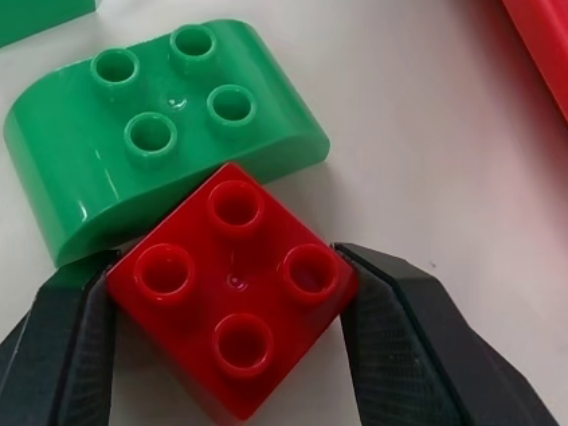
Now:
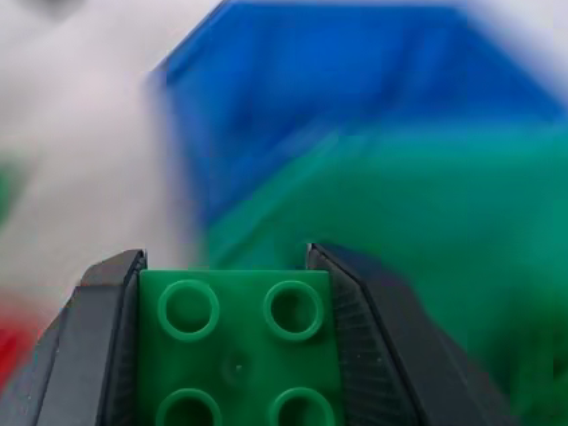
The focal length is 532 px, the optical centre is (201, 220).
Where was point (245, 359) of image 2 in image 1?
moved
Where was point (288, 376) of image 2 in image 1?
moved
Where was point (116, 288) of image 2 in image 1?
on the gripper
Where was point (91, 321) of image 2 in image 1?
on the gripper
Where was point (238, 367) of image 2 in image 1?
moved
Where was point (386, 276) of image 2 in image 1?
on the gripper
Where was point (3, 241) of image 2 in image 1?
out of view
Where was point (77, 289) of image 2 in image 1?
on the gripper
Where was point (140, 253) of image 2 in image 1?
on the gripper
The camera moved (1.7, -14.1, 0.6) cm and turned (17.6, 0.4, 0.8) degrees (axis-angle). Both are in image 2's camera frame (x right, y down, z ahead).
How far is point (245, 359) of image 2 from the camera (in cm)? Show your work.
Same point in image 1: it moved, so can't triangulate
Estimated depth ≈ 8.1 cm
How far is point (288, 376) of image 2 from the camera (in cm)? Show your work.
Same point in image 1: it moved, so can't triangulate
Estimated depth ≈ 8.0 cm
